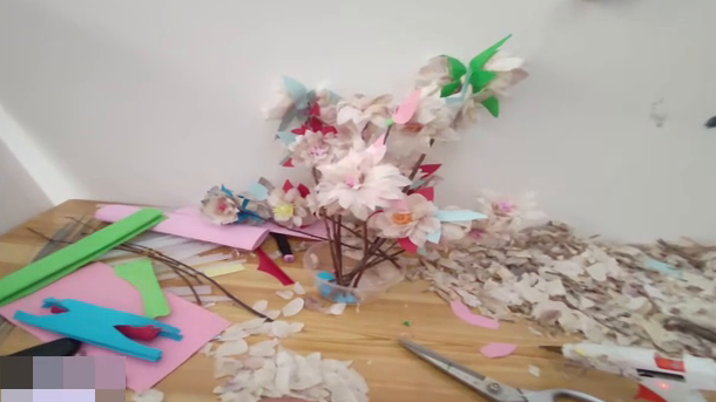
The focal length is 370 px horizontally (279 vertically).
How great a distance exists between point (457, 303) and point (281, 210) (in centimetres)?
27.2

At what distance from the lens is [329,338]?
35.7 centimetres

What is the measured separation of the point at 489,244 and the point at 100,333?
510mm

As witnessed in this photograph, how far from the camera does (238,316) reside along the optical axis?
0.367 m

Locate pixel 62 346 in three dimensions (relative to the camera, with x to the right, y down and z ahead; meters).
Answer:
(-0.267, 0.174, 0.300)

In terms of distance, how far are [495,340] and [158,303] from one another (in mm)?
355

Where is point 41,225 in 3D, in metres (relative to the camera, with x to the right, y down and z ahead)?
(-0.442, 0.045, 0.480)

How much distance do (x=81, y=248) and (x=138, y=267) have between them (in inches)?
3.03

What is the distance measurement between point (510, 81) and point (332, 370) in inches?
16.06

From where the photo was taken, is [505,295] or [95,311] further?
[505,295]

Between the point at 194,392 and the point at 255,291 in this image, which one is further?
the point at 255,291

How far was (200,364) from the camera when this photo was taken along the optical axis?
0.306 meters

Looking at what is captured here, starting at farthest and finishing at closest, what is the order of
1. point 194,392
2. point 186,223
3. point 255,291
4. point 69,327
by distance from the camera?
point 186,223 → point 255,291 → point 69,327 → point 194,392

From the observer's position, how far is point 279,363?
0.317 meters

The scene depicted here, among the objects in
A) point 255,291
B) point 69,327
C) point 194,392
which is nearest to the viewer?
point 194,392

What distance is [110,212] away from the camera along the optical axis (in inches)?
20.07

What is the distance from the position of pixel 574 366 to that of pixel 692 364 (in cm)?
8.7

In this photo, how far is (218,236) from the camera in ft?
1.576

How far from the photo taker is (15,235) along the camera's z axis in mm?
448

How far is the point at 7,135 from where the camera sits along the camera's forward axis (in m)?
0.476

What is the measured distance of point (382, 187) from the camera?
34.4 cm

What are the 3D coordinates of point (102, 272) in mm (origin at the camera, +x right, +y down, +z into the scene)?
(-291, 108, 391)
